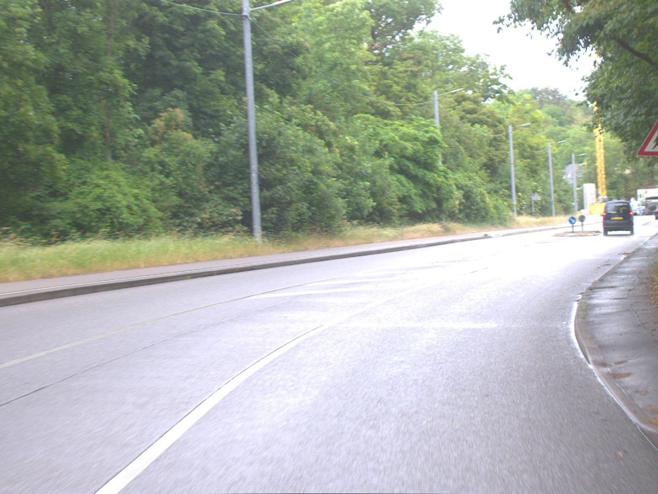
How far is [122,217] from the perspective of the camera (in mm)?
42736

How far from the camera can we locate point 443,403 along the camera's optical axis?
12.0 m

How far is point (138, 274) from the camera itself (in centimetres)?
3200

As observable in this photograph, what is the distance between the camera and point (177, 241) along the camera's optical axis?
4145 cm

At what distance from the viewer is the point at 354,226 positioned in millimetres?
64213

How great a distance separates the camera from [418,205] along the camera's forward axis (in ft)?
255

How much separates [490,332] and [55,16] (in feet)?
98.9

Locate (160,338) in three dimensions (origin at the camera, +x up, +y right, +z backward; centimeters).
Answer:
(-111, -207, -1726)

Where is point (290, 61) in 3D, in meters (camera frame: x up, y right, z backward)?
(7.44, -1.58, -57.07)

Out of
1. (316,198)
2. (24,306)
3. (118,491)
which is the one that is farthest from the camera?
(316,198)

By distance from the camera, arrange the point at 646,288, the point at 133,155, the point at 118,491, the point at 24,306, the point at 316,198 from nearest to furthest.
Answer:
the point at 118,491 < the point at 24,306 < the point at 646,288 < the point at 133,155 < the point at 316,198

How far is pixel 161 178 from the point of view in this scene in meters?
46.3

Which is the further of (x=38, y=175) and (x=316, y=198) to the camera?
(x=316, y=198)

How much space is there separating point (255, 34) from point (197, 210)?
9320 millimetres

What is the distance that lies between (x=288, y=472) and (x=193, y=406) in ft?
9.95

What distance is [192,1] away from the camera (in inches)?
2034

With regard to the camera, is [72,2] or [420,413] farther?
[72,2]

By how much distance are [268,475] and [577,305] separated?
15.7 m

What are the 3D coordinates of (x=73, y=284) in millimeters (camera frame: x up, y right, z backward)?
(-732, -5010, -27629)

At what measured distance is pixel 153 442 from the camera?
381 inches

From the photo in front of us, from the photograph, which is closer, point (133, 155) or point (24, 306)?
point (24, 306)

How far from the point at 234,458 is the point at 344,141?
186 feet

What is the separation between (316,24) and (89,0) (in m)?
25.7
